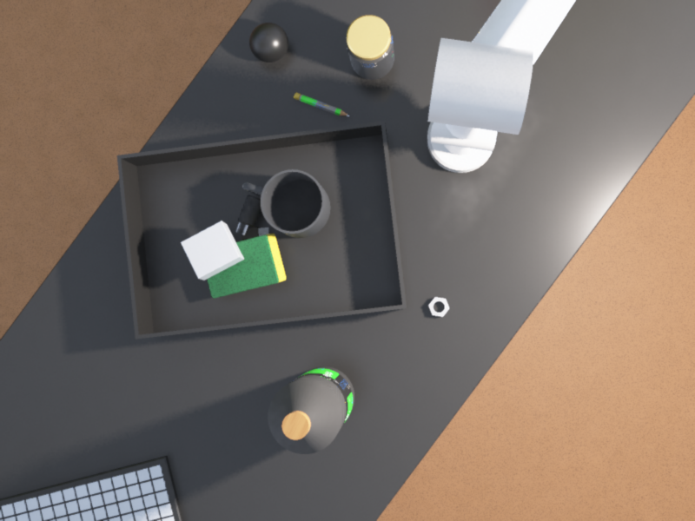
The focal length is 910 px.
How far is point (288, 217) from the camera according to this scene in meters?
1.322

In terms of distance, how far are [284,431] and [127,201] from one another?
0.460 metres

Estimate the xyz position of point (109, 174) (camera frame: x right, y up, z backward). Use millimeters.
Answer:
(-589, 212, -2246)

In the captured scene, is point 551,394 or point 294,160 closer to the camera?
point 294,160

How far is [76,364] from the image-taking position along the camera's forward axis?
1.344 m

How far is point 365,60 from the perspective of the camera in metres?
1.231

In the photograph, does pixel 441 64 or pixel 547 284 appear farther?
pixel 547 284

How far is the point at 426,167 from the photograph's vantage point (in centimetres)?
131.7

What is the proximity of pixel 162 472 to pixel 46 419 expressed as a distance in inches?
7.66

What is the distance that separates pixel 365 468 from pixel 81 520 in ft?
1.379

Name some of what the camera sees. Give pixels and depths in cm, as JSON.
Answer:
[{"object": "jar", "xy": [370, 47], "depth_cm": 121.5}, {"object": "pencil", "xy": [320, 104], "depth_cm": 132.5}, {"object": "block", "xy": [212, 250], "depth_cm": 124.5}, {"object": "ball", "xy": [268, 42], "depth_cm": 128.7}]

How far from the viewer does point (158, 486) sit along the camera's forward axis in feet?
4.295

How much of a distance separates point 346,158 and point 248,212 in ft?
0.538

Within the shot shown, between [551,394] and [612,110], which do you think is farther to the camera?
[551,394]

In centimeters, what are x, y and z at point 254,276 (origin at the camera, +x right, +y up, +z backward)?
(-13.1, -2.3, -127.5)

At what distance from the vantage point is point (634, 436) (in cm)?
211.8

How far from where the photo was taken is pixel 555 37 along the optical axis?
1.311 m

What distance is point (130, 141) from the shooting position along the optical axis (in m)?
2.246
